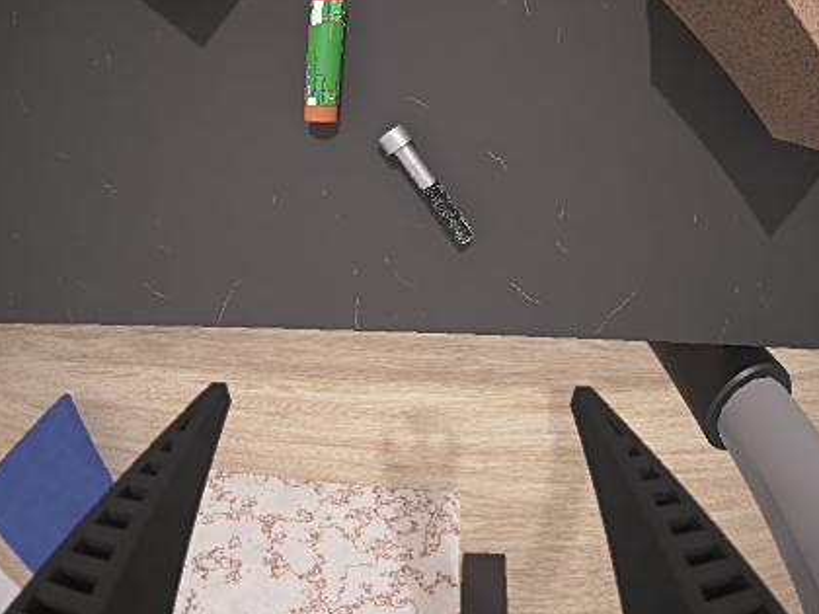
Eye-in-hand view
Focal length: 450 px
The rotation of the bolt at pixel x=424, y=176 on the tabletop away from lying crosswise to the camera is 55°.
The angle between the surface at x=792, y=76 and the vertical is 0°.
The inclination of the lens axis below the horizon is 64°.
